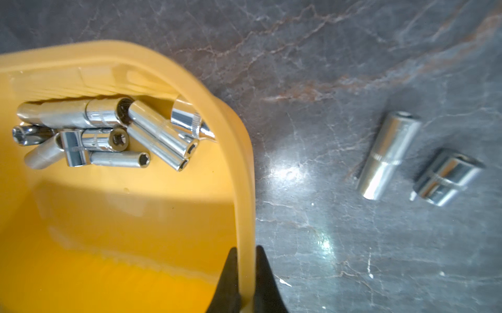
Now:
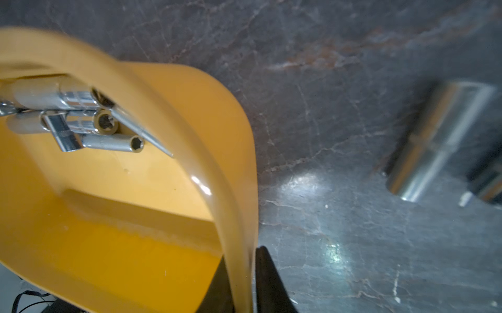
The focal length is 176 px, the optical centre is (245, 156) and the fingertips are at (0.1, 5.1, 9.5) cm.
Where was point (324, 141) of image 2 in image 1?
[309, 154]
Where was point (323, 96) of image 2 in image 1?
[307, 121]
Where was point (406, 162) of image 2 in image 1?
[369, 170]
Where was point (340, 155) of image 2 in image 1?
[321, 164]
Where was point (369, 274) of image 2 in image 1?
[348, 257]
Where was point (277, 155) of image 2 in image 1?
[272, 165]
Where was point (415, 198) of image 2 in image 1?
[376, 197]
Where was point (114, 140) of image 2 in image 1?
[123, 156]
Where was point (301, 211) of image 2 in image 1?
[292, 208]
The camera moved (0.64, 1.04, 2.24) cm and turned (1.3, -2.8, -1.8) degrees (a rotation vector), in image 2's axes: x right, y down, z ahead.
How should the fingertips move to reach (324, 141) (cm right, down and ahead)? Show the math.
Same point in image 1: (309, 154)
Lens distortion: small
Without the rotation = (309, 154) rotated by (-1.3, 2.8, 1.8) degrees = (319, 160)
Parallax in y = 160 − 141 = 19 px
Pixels from centre = 160 − 156 = 4 px
Depth = (focal length × move down − pixels from centre × move ahead) / parallax = (176 × 1.04 − 4 × 2.24) / 19 = (183.04 − 8.96) / 19 = 174.08 / 19 = 9.2 cm
Right of the camera = (x − centre x) × depth / focal length = (324 − 245) × 9.2 / 176 = 4.1 cm
Down from the camera = (y − centre y) × depth / focal length = (141 − 156) × 9.2 / 176 = -0.8 cm
Offset = (right, down, depth) − fingertips = (4.1, -0.8, 9.2) − (0.1, 5.1, 9.5) = (4.0, -5.9, -0.3) cm
Between the fingers? no
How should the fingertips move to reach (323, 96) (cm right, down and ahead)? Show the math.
Same point in image 1: (307, 121)
Lens distortion: small
Without the rotation = (307, 121) rotated by (-1.3, 2.8, 1.8) degrees = (318, 127)
Parallax in y = 127 − 96 = 31 px
Pixels from centre = 127 − 156 = -29 px
Depth = (focal length × move down − pixels from centre × move ahead) / parallax = (176 × 1.04 − (-29) × 2.24) / 31 = (183.04 − (-64.96)) / 31 = 248 / 31 = 8.0 cm
Right of the camera = (x − centre x) × depth / focal length = (323 − 245) × 8.0 / 176 = 3.5 cm
Down from the camera = (y − centre y) × depth / focal length = (96 − 156) × 8.0 / 176 = -2.7 cm
Offset = (right, down, depth) − fingertips = (3.5, -2.7, 8.0) − (0.1, 5.1, 9.5) = (3.4, -7.8, -1.5) cm
Between the fingers? no
